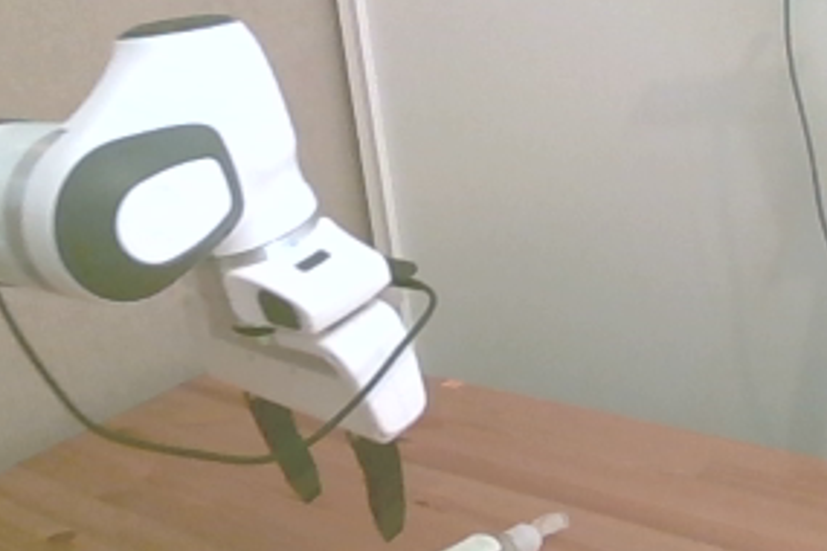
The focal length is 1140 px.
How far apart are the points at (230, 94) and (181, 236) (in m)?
0.088
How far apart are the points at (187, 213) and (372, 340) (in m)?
0.131
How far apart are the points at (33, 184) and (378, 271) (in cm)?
19.5
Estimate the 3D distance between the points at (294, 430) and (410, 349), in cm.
16.4
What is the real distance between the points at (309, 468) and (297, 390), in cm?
11.0
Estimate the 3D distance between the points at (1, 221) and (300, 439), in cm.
27.9
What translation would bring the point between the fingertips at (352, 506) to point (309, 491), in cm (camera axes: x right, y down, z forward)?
-3.2, -0.4, 2.4
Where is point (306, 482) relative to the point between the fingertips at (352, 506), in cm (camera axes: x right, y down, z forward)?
-3.4, -1.1, 2.1
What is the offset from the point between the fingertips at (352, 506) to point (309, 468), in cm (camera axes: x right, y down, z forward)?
-3.2, -2.1, 2.2
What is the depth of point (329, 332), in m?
0.646
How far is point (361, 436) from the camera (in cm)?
70.0
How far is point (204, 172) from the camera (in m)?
0.602
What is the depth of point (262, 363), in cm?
73.4
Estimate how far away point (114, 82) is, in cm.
61.2
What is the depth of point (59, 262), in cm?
57.5
